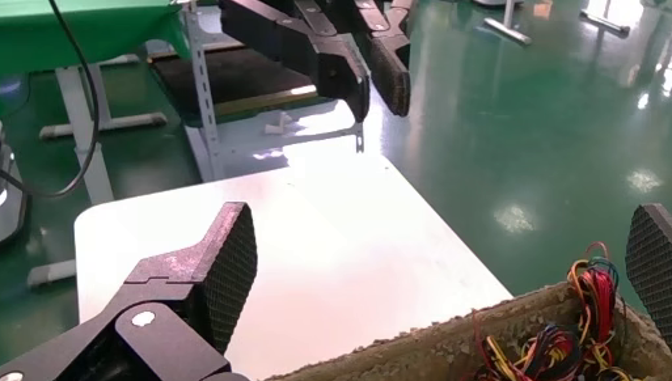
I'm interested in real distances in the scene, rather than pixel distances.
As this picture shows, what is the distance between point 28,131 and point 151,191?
99.5 cm

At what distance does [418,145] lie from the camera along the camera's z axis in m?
2.665

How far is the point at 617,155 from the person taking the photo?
2.561 metres

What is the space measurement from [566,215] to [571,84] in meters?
1.354

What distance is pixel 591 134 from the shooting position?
8.988 feet

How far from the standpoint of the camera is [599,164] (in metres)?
2.504

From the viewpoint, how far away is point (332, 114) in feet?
6.381

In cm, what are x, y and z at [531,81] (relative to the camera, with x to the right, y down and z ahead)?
(116.1, -64.7, 327.8)

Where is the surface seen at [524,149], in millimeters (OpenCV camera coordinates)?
(893, -192, 2618)

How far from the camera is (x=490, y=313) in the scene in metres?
0.447

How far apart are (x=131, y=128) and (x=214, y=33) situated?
1.211 metres

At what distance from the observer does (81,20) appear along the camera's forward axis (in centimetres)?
135.9

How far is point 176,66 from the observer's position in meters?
2.079

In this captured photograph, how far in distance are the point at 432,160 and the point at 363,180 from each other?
4.859ft

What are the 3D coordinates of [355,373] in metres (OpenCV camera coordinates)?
(0.015, 0.133, 0.417)

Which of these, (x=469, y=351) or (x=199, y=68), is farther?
(x=199, y=68)

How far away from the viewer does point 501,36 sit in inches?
154.17

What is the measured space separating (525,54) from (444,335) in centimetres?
354.7

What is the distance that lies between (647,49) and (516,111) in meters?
1.525

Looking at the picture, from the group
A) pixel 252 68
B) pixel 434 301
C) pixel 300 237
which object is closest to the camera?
pixel 434 301

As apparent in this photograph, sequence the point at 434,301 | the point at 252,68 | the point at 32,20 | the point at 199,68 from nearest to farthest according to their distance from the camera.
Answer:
1. the point at 434,301
2. the point at 32,20
3. the point at 199,68
4. the point at 252,68

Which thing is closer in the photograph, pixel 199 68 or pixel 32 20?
pixel 32 20

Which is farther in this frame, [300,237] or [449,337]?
[300,237]
